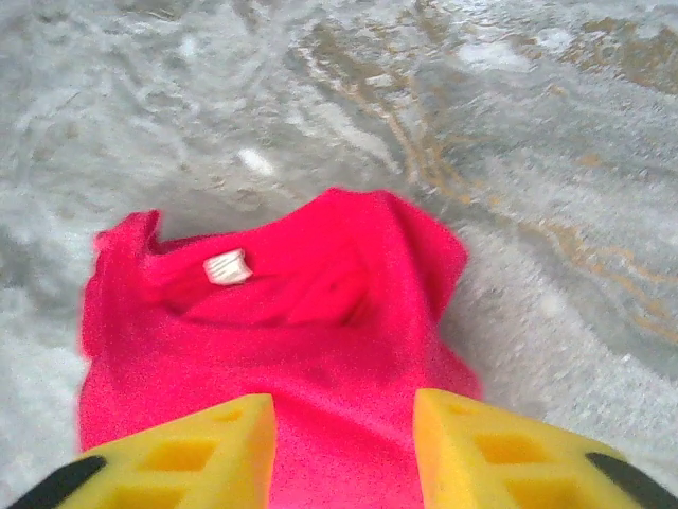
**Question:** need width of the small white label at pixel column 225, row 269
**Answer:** 1.8 centimetres

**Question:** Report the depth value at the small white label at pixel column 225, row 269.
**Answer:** 23.6 centimetres

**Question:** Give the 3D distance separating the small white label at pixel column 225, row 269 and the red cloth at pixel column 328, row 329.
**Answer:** 7.4 centimetres

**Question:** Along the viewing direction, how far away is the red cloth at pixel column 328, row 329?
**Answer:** 20.3 centimetres

